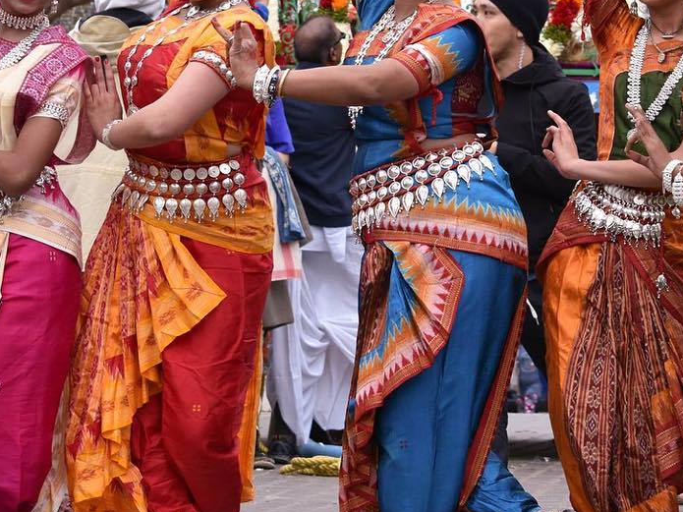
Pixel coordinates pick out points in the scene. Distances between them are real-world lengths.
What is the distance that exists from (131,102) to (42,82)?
10.2 inches

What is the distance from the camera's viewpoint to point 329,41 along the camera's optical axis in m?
10.3

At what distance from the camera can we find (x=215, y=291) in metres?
5.88

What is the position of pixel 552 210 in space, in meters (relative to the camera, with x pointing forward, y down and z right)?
(8.86, -0.19, 0.90)

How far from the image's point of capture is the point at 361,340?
5910mm

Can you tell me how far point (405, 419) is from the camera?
577cm

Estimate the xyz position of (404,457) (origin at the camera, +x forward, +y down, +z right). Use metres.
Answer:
(5.75, 0.55, 0.17)

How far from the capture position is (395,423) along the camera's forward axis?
5785 mm

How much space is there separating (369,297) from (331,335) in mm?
4712

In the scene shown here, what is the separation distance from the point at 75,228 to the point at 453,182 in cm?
112

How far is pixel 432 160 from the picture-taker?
19.2 ft

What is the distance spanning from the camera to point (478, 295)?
19.1ft

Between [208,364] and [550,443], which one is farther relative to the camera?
[550,443]

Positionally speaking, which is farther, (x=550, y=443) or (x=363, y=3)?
(x=550, y=443)

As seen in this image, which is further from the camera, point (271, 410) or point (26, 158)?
point (271, 410)

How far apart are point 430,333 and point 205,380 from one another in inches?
25.6

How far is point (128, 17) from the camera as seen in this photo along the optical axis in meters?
7.97

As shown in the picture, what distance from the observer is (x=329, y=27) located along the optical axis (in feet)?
33.8

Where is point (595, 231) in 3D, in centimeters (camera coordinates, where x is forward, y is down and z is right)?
(594, -7, 72)

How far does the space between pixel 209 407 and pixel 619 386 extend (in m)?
1.14

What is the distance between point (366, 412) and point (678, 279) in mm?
982
